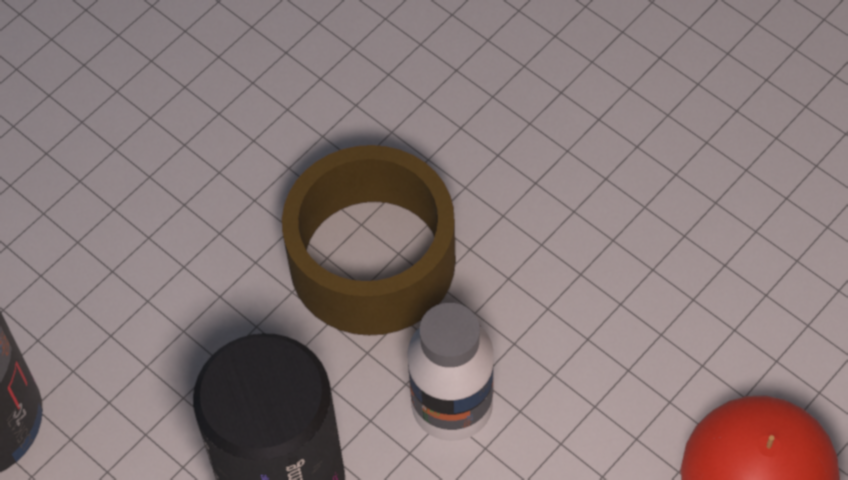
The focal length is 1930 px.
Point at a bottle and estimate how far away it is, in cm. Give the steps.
Location: (451, 373)
Opposite edges: (409, 372), (493, 372)
Size in pixels = 493 - 409 = 84 px
Actual size ≈ 4.3 cm
Depth = focal length · actual size / size in pixels = 1930 · 4.3 / 84 = 98.8 cm
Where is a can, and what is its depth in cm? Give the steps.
Location: (268, 412)
Opposite edges: (197, 423), (332, 401)
Size in pixels = √((332 - 197)² + (423 - 401)²) = 137 px
Actual size ≈ 6.4 cm
Depth = focal length · actual size / size in pixels = 1930 · 6.4 / 137 = 90.2 cm
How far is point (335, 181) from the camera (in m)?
1.073
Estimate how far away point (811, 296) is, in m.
1.068
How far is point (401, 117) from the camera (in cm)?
113.1
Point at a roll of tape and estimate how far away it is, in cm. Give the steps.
Location: (355, 187)
Opposite edges: (365, 145), (372, 335)
Size in pixels = √((372 - 365)² + (335 - 145)²) = 190 px
Actual size ≈ 10.5 cm
Depth = focal length · actual size / size in pixels = 1930 · 10.5 / 190 = 106.7 cm
